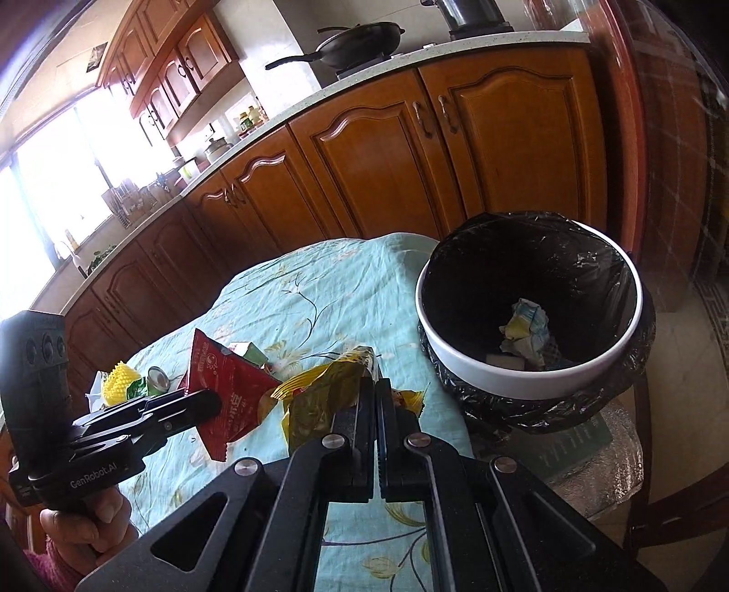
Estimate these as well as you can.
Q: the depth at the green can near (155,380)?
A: about 0.344 m
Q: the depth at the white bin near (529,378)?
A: about 0.143 m
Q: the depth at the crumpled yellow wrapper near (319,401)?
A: about 0.114 m
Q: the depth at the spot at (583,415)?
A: about 0.126 m
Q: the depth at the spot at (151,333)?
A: about 1.116 m
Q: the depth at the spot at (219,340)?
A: about 0.396 m
